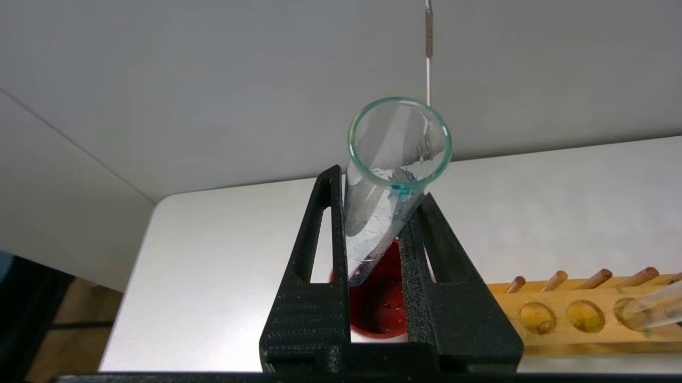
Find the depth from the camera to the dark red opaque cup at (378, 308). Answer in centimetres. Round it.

34 centimetres.

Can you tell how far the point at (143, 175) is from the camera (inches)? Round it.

18 inches.

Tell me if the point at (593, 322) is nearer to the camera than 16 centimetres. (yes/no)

No.

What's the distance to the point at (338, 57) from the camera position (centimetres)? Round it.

31 centimetres.

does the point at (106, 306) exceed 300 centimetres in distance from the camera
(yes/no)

No.

